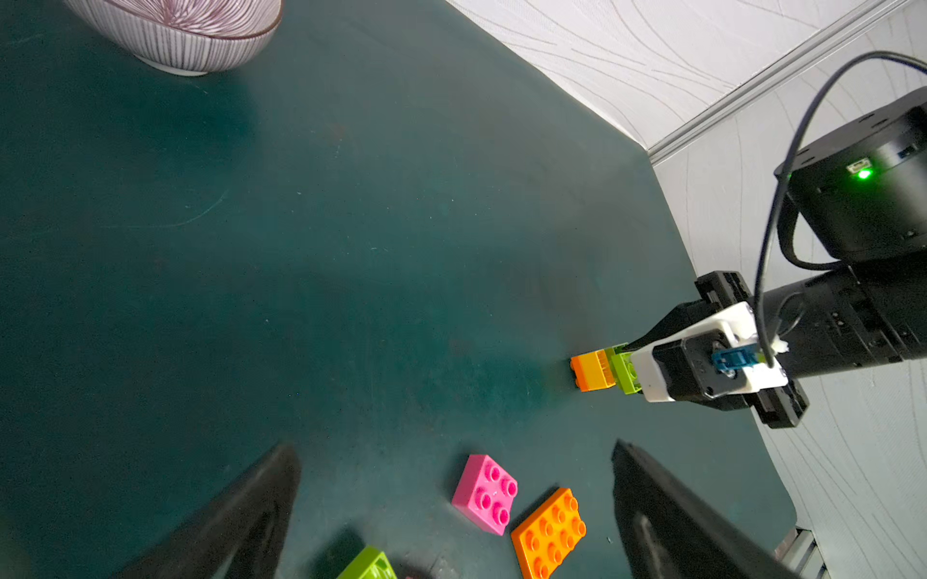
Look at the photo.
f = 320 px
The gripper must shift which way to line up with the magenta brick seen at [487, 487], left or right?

right

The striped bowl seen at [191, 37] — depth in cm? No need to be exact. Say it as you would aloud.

sixteen centimetres

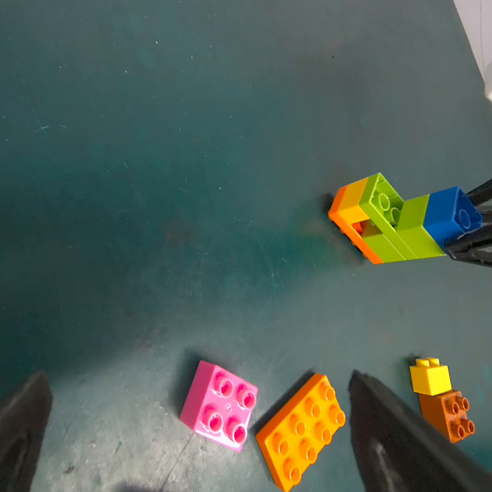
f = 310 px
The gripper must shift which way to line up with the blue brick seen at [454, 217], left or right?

right

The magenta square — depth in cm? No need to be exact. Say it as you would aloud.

sixteen centimetres

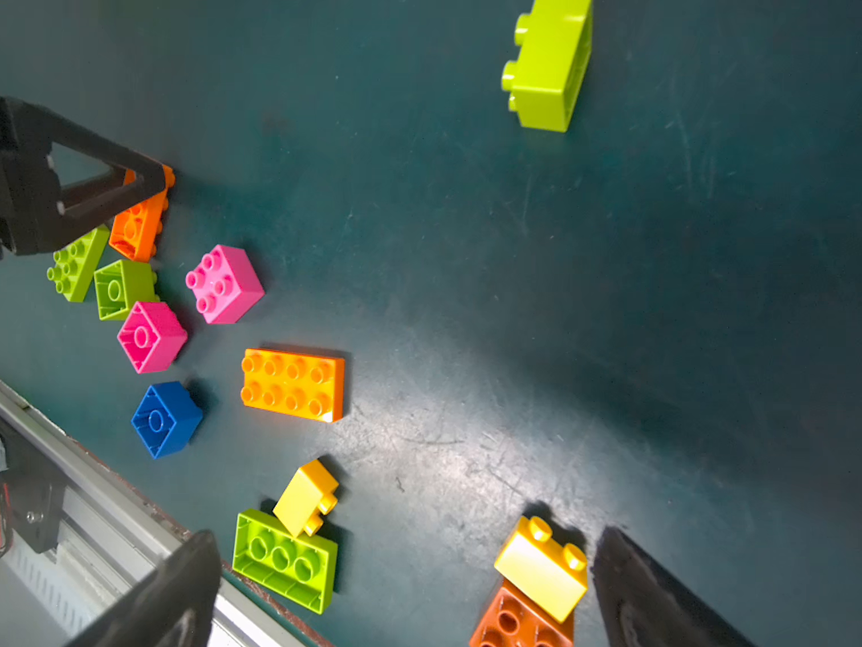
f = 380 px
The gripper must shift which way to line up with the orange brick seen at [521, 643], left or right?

right

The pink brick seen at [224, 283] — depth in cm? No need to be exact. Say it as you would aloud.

twenty-two centimetres

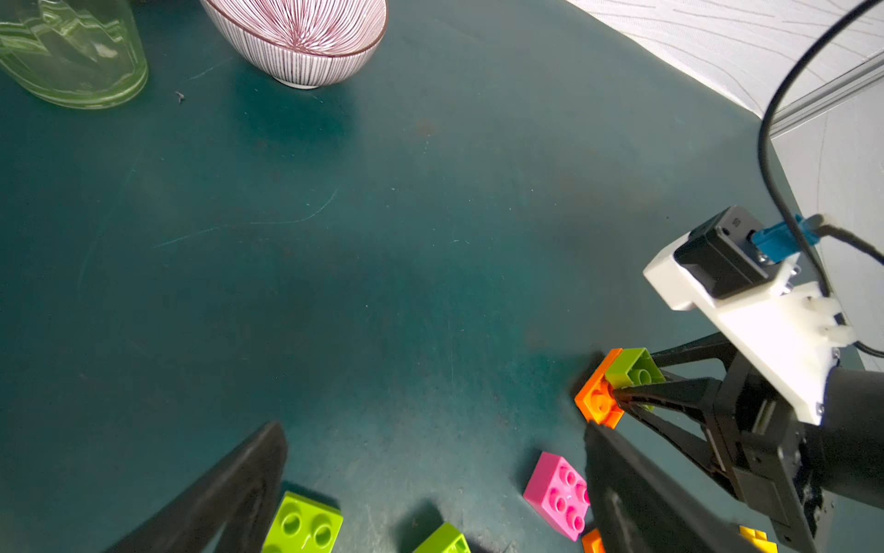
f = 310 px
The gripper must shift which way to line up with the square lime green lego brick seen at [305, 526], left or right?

left

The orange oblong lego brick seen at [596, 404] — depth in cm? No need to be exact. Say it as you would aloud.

twenty-three centimetres

